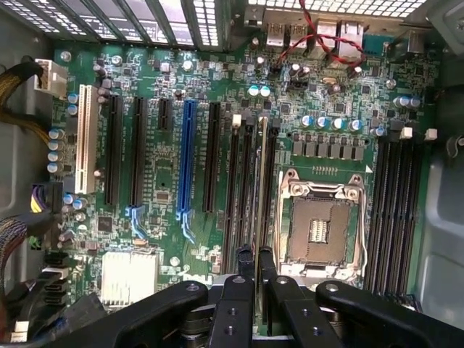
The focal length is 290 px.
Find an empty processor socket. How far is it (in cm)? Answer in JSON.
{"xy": [319, 225], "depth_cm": 24.2}
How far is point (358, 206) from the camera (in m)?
0.243
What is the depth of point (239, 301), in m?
0.093
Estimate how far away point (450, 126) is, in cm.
22.2
